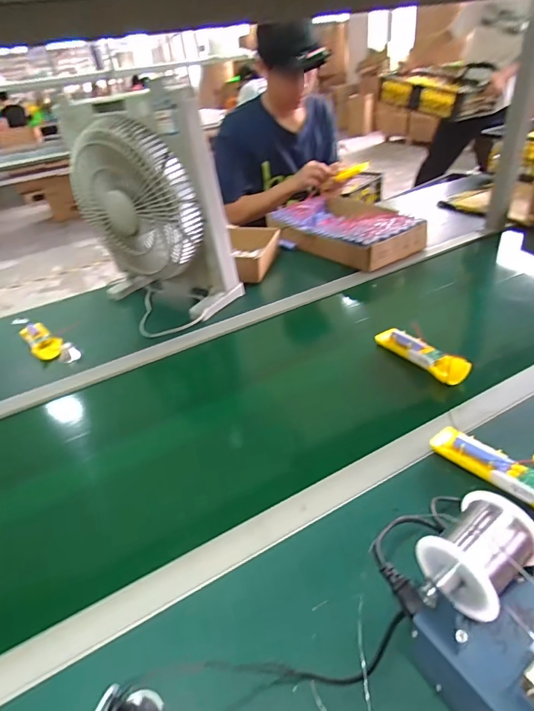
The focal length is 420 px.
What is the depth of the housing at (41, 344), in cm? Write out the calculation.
Edges: (22, 328), (60, 357)
Real size ~ 10.0 cm
Size in pixels = sqrt((60 - 22)**2 + (357 - 328)**2) = 48 px
Depth = focal length * real size / size in pixels = 420 * 10.0 / 48 = 87.5 cm
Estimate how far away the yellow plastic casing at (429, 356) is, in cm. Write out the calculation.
Edges: (375, 335), (467, 377)
Real size ~ 17.2 cm
Size in pixels = sqrt((467 - 375)**2 + (377 - 335)**2) = 101 px
Depth = focal length * real size / size in pixels = 420 * 17.2 / 101 = 71.5 cm
